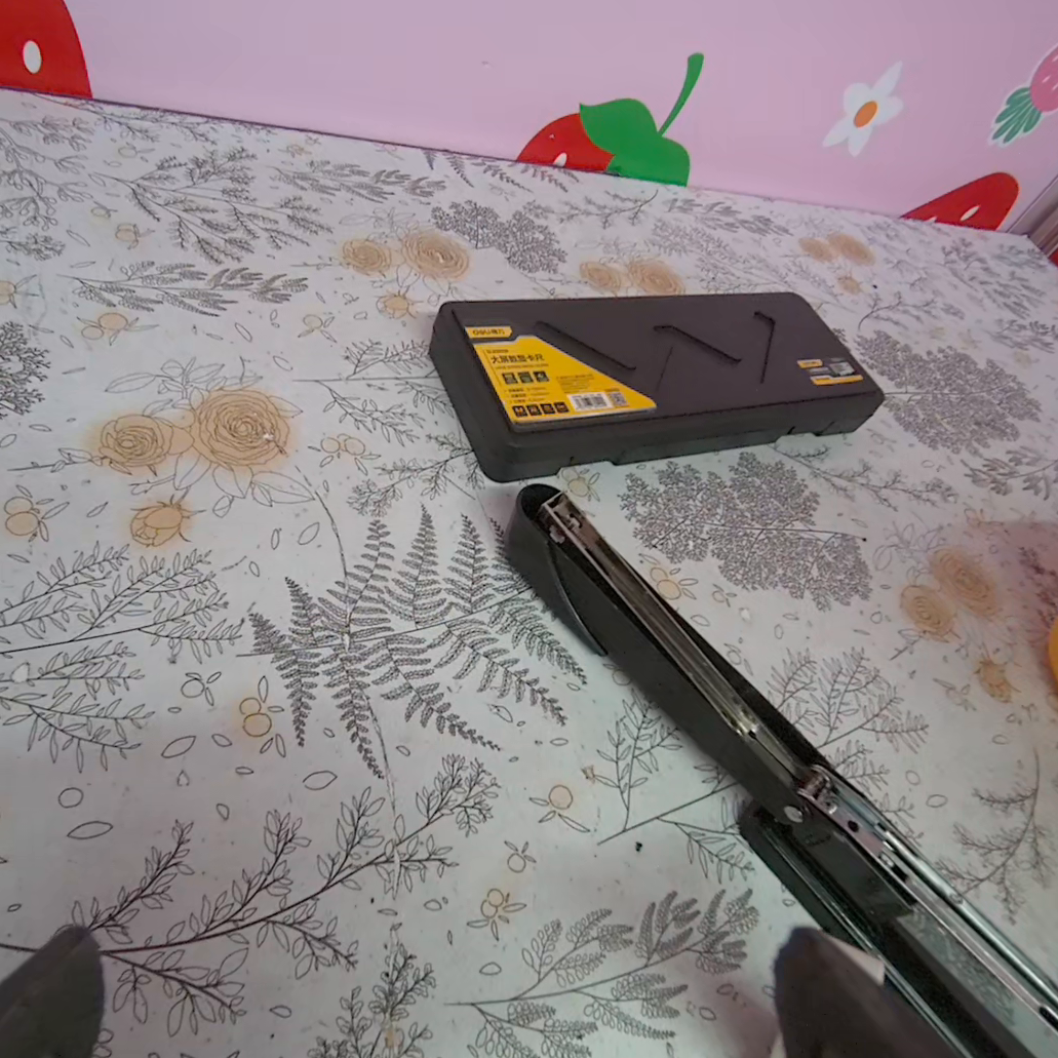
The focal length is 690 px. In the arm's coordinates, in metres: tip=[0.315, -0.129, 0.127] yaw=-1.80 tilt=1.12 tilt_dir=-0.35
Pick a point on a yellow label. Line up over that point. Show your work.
Yellow label: pixel (544, 383)
Spot straight below the gripper: (338, 1044)
Offset right in the picture ≈ 0.071 m
Offset up in the picture ≈ 0.235 m
Picture right, in the arm's axes = (cos(yaw), sin(yaw)) = (cos(-1.80), sin(-1.80)) = (-0.227, -0.974)
Picture up, in the arm's axes = (-sin(yaw), cos(yaw)) = (0.974, -0.227)
Move = offset right × picture right + offset up × picture up = 0.071 × (-0.227, -0.974) + 0.235 × (0.974, -0.227) = (0.213, -0.122) m
Target = tip + move = (0.315, -0.129) + (0.213, -0.122) = (0.528, -0.251) m
Length of the move = √(0.213² + (-0.122)²) = 0.245 m
Lined up already (within 0.02 m)? 0.245 ≥ 0.02, so no
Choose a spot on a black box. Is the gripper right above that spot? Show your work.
Black box: pixel (626, 379)
Spot straight below the gripper: (338, 1044)
Offset right in the picture ≈ 0.117 m
Offset up in the picture ≈ 0.252 m
Picture right, in the arm's axes = (cos(yaw), sin(yaw)) = (cos(-1.80), sin(-1.80)) = (-0.227, -0.974)
Picture up, in the arm's axes = (-sin(yaw), cos(yaw)) = (0.974, -0.227)
Move = offset right × picture right + offset up × picture up = 0.117 × (-0.227, -0.974) + 0.252 × (0.974, -0.227) = (0.219, -0.171) m
Target = tip + move = (0.315, -0.129) + (0.219, -0.171) = (0.534, -0.300) m
Length of the move = √(0.219² + (-0.171)²) = 0.278 m
Lined up (within 0.02 m)? 0.278 ≥ 0.02, so no
